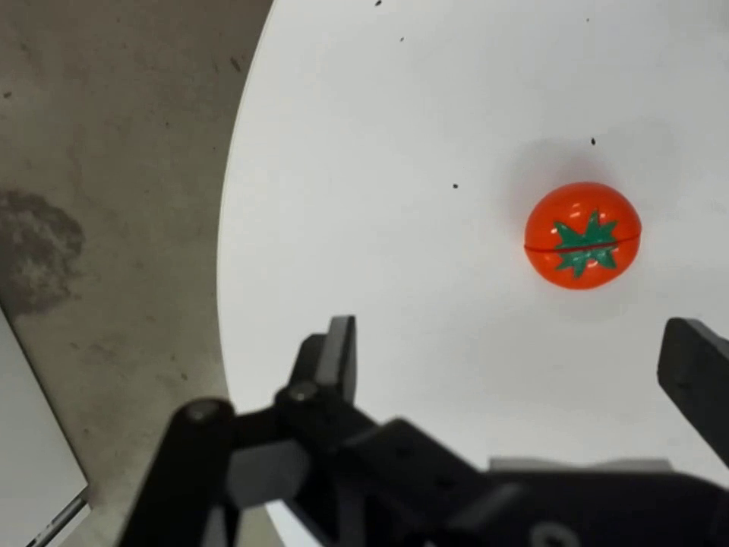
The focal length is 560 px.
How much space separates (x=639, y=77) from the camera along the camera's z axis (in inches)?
11.56

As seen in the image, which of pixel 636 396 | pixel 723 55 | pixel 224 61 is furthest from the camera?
pixel 224 61

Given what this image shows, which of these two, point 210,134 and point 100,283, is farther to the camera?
point 100,283

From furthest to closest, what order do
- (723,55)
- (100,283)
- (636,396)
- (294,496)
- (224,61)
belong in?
1. (100,283)
2. (224,61)
3. (636,396)
4. (723,55)
5. (294,496)

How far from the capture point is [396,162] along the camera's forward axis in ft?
1.122

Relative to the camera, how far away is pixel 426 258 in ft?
1.171

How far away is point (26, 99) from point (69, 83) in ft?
0.388

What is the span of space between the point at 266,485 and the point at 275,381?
307 millimetres

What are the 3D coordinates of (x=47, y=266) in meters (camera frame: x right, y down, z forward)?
(-0.779, -0.017, 1.435)

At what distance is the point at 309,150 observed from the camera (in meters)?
0.353

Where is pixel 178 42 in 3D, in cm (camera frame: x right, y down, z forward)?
(-38.2, -47.6, 117.9)

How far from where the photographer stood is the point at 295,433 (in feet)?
0.356

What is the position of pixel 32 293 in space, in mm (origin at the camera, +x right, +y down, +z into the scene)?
(-837, 51, 1473)

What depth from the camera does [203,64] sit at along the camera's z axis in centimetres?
118.1

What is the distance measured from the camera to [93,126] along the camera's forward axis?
1286 millimetres

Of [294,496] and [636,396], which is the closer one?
[294,496]

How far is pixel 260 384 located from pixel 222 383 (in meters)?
1.071

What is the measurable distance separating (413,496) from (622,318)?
0.298 meters

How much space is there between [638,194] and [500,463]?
0.681ft

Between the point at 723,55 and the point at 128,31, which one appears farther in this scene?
the point at 128,31

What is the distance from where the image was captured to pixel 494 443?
15.29 inches

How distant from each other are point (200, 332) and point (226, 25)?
703 mm

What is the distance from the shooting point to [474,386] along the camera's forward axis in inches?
14.87
